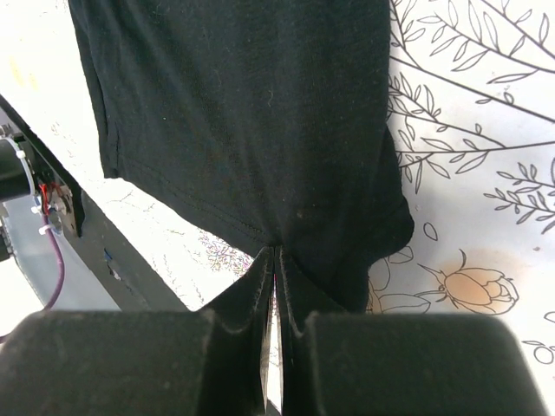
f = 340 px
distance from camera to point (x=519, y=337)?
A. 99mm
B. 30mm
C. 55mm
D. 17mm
A
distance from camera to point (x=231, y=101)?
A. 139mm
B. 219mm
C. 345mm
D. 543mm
A
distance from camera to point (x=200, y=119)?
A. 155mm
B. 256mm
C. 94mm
A
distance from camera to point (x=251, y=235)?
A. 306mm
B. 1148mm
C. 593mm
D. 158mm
D
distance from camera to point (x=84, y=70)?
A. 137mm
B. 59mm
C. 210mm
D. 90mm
C
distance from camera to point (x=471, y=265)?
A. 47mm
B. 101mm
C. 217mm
B
